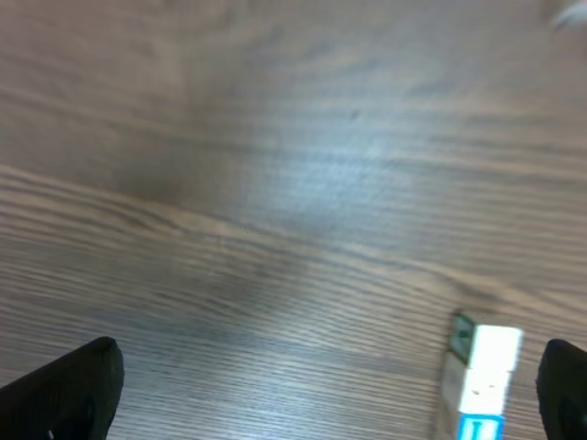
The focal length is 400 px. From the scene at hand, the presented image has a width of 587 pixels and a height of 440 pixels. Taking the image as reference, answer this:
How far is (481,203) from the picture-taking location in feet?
0.87

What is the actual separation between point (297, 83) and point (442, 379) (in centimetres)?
22.8

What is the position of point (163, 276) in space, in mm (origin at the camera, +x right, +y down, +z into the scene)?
(-80, 35, 252)

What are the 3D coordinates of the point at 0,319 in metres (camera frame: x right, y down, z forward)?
(-0.172, 0.059, 0.246)

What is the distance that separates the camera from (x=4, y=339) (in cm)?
24.7

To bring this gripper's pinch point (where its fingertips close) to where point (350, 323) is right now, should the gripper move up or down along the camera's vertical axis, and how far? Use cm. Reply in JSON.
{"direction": "down", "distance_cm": 3.6}

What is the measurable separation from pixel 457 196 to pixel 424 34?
108 mm

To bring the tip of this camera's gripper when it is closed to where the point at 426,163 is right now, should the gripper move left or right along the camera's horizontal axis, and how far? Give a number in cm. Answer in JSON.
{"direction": "right", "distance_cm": 8.2}

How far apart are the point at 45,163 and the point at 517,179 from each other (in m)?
0.30

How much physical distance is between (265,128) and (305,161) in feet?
0.10

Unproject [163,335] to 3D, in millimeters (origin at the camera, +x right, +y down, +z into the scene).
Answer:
(-81, 73, 256)

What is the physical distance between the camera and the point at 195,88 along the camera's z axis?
0.790 feet

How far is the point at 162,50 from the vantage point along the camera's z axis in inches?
9.31

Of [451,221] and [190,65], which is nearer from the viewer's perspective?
[190,65]

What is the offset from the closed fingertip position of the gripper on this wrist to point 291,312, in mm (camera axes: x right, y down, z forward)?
(-7, 27, 167)

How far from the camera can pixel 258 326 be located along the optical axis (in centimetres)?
26.1

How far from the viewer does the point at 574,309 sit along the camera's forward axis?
283 millimetres

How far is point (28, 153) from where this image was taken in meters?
0.24

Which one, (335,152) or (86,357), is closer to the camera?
(86,357)

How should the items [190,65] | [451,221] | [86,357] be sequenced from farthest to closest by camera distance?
[451,221] → [190,65] → [86,357]

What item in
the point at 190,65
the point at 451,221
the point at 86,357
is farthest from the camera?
the point at 451,221

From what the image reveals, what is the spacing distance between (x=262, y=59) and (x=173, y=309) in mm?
164

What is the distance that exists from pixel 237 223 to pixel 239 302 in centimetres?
5.1

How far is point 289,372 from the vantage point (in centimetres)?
26.7

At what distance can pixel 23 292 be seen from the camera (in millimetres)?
245

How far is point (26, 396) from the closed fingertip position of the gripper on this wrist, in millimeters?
58

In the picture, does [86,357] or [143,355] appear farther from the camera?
[143,355]
